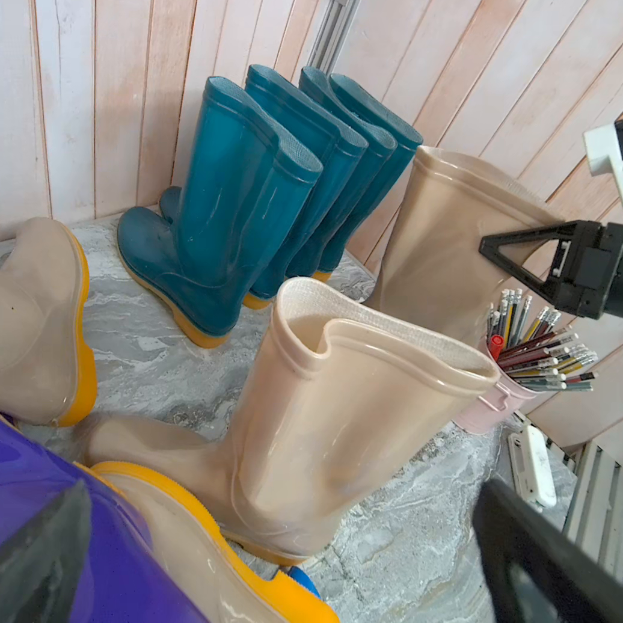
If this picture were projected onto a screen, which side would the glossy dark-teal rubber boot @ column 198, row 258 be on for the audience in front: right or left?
Left.
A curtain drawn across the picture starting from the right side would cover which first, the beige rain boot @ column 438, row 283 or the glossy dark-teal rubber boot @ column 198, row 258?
The beige rain boot.
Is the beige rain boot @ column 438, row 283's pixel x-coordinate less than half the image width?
No.
